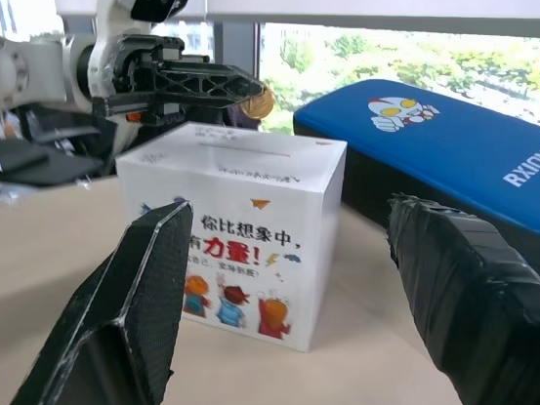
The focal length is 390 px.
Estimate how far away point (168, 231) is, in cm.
8.5
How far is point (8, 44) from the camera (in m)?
0.277
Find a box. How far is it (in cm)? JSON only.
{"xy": [263, 191], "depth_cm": 27.0}
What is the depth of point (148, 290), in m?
0.070
